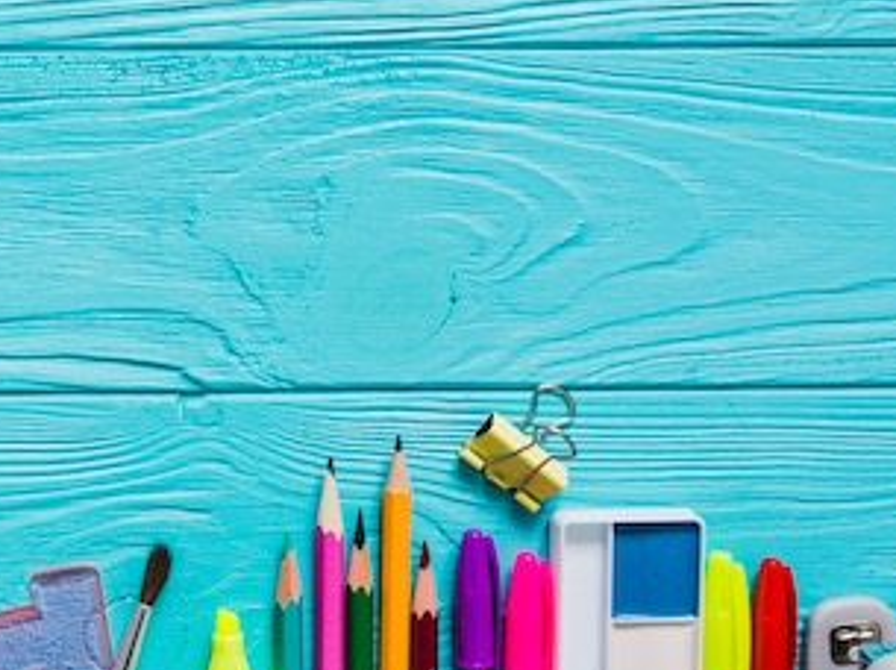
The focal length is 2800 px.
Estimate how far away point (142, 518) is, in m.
0.751
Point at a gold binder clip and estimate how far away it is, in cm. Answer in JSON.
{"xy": [527, 451], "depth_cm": 74.2}
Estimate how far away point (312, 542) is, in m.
0.751
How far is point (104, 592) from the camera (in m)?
0.752
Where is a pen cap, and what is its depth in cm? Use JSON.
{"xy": [774, 633], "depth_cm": 74.4}
